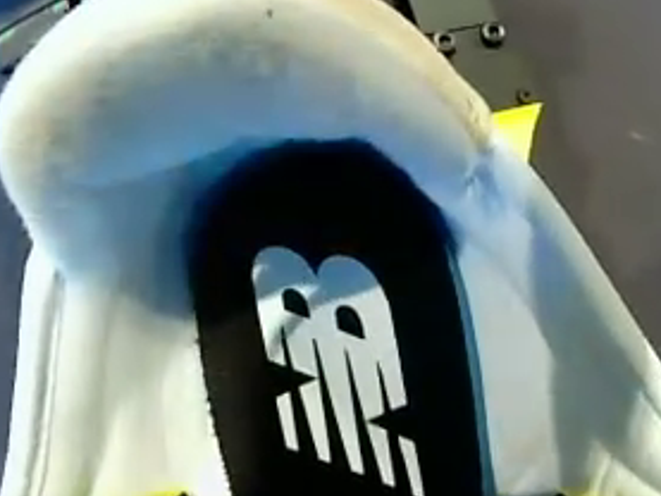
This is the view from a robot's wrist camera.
Is pixel <535, 39> less than 30 cm from the camera? yep
Pixel <473, 48> and pixel <602, 118>: which one is nearer to the camera? pixel <473, 48>
What's the depth to pixel <652, 115>? 14.8 cm
At what distance from the camera does pixel <550, 170> appear? 14.8 cm
Let me know the depth of pixel <640, 1>. 15.9 cm
Roughly how far is pixel <535, 39> from pixel <473, 48> in the actual scene? 7.8 cm
